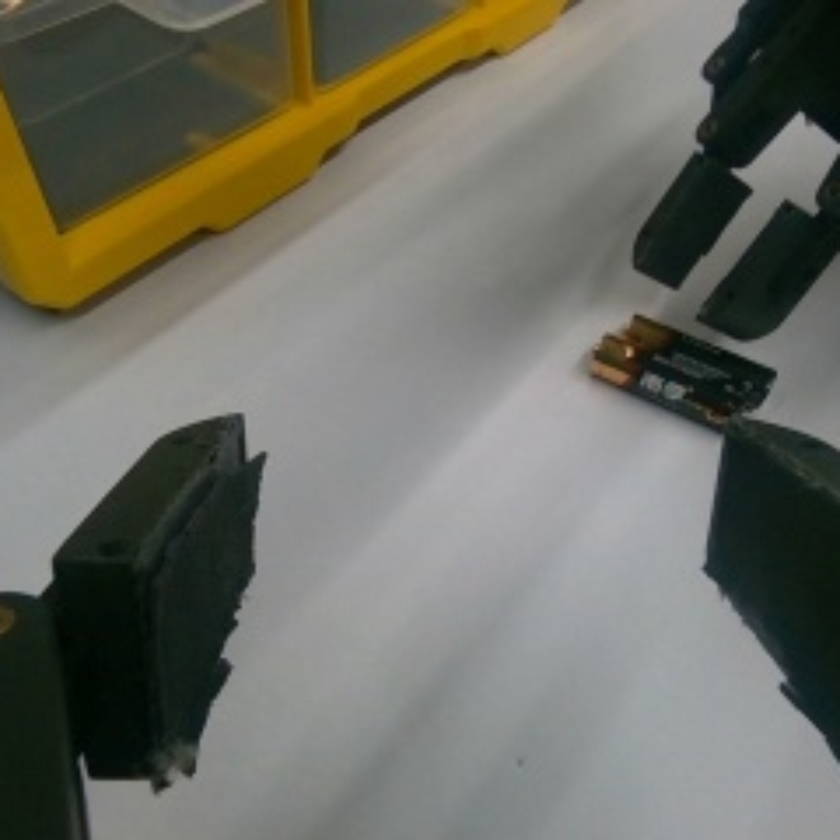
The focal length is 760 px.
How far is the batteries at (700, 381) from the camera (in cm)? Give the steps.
Real span ~ 5.3 cm
Edge pixels: (604, 341), (759, 406)
Span in the image = sqrt((759 - 604)**2 + (406 - 341)**2) = 168 px
Depth = focal length * real span / span in the image = 760 * 5.3 / 168 = 24.0 cm
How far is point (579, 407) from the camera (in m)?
0.25
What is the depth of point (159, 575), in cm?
6.8
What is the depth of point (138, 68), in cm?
23.7
